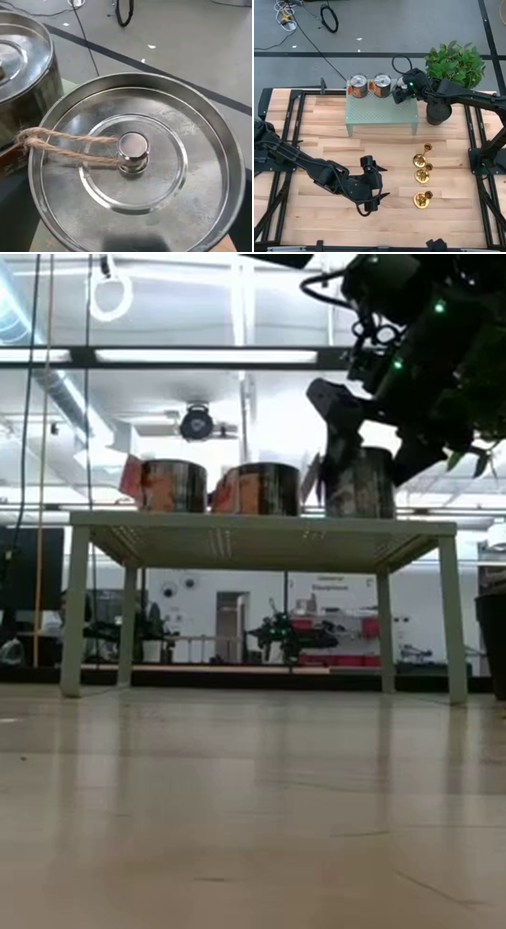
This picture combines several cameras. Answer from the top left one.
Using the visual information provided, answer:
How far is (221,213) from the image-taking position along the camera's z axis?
0.290ft

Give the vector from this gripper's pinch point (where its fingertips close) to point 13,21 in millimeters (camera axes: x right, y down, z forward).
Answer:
(-69, -83, 23)

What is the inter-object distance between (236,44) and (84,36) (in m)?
1.103

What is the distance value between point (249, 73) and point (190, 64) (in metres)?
0.386

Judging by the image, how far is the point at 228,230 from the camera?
0.081 m

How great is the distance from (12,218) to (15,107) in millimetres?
58

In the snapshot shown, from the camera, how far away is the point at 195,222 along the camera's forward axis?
3.38 inches

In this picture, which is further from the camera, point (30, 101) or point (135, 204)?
point (30, 101)

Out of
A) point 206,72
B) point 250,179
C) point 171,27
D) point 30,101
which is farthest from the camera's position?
point 171,27

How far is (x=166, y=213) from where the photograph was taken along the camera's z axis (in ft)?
0.285

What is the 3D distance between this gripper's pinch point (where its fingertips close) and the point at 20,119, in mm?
62

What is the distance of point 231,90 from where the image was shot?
146.5cm

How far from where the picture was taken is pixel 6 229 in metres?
0.066

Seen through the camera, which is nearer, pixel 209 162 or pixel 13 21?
pixel 209 162

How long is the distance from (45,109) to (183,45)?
169.9 centimetres

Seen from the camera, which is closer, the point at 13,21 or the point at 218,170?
the point at 218,170

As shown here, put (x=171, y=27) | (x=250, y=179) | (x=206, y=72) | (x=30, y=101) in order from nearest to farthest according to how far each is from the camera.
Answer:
(x=250, y=179) → (x=30, y=101) → (x=206, y=72) → (x=171, y=27)

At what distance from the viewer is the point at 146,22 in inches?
69.21

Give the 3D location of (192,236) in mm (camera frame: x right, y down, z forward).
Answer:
(24, 40, 84)

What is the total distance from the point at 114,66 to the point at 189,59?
0.518 meters

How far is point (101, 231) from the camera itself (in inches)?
3.27

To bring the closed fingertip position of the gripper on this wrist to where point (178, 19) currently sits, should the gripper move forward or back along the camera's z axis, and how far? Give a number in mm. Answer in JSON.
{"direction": "forward", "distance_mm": 1707}

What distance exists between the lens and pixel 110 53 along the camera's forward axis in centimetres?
155.4

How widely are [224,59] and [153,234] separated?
5.710 feet

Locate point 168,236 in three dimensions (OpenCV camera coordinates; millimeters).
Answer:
(15, 40, 84)

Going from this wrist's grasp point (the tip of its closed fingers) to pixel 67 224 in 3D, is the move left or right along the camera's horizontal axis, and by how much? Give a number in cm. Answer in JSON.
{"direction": "left", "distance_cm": 2.3}

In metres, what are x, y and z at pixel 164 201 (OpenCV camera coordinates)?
(0.014, 0.029, 0.089)
